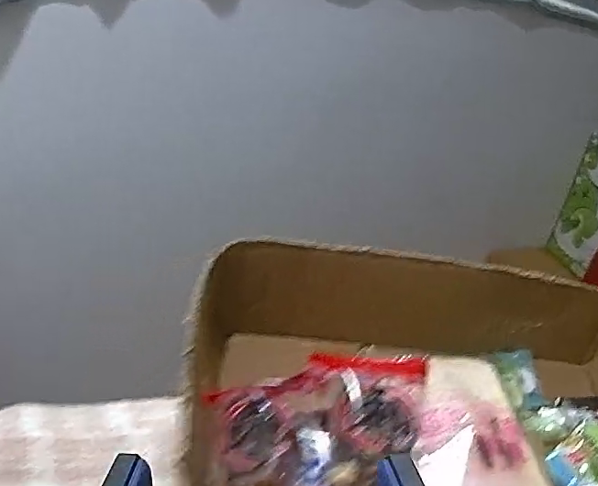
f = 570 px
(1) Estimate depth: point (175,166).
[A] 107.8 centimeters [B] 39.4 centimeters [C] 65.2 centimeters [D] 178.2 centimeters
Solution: [C]
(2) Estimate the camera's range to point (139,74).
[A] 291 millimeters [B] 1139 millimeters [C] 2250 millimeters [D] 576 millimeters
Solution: [D]
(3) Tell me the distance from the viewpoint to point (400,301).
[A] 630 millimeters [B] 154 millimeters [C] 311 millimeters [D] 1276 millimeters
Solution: [C]
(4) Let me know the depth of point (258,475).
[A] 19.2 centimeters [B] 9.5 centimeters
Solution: [A]
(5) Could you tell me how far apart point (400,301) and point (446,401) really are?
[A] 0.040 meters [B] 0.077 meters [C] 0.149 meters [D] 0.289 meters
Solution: [B]
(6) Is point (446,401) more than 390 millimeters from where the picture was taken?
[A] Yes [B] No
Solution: [B]
